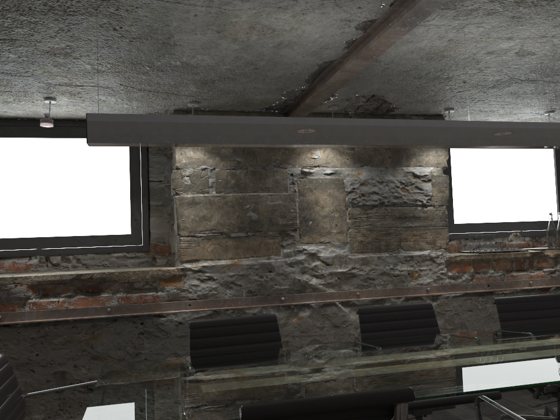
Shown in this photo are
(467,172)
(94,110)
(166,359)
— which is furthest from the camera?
(467,172)

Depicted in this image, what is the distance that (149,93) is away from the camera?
3.10 m

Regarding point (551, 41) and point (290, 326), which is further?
point (290, 326)

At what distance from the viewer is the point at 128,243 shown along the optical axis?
372 cm

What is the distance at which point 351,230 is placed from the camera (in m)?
3.76

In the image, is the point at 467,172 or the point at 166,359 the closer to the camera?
the point at 166,359

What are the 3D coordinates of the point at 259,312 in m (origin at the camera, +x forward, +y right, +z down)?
(3.55, -0.14, 0.71)

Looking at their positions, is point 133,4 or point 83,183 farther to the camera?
point 83,183

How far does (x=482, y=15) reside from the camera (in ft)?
7.10

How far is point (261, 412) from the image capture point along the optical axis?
1274 mm

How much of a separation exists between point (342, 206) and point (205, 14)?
2.01 meters

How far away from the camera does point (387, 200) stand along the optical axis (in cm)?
383

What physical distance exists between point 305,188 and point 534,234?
228cm

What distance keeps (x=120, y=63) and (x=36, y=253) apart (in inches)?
66.9

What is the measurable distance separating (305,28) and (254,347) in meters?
1.58

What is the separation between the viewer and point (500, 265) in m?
4.02

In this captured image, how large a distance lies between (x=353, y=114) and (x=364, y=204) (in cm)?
67

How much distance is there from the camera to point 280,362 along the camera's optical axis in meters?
2.23

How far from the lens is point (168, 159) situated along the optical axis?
151 inches

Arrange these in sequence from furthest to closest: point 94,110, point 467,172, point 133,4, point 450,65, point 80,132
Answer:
point 467,172 → point 80,132 → point 94,110 → point 450,65 → point 133,4

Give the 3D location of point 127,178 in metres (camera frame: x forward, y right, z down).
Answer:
(3.77, -1.13, -0.23)

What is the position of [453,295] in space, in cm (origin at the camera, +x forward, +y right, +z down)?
(391, 132, 65)

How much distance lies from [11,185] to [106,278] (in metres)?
1.02
